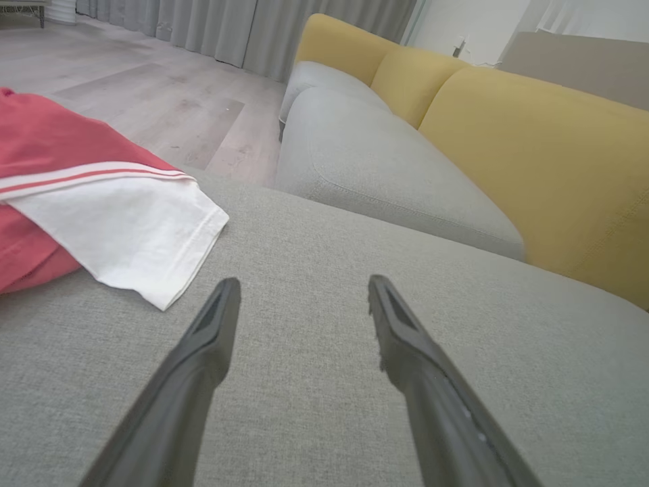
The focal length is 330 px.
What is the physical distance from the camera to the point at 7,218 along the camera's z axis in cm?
17.3

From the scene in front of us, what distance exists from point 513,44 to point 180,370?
6.951ft

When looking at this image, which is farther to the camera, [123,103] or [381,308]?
[123,103]

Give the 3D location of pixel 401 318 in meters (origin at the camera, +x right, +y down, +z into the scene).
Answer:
(0.021, 0.020, 0.089)

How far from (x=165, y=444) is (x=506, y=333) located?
349mm

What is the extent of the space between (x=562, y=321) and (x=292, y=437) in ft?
1.219

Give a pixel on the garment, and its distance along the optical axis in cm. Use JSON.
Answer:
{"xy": [5, 203], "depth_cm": 17.5}

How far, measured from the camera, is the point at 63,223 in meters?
0.197

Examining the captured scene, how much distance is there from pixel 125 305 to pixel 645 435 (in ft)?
1.464

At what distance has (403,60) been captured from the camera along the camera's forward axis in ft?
7.015

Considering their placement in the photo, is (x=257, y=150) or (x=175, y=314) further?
(x=257, y=150)

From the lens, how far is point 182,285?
0.234 m

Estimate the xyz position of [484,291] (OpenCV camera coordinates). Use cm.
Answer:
(18.4, 5.5, 39.0)

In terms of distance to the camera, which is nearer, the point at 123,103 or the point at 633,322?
the point at 633,322

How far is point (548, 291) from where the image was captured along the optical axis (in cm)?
46.6

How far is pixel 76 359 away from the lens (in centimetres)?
16.9

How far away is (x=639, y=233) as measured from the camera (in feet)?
2.243

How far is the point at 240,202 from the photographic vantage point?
1.233 feet
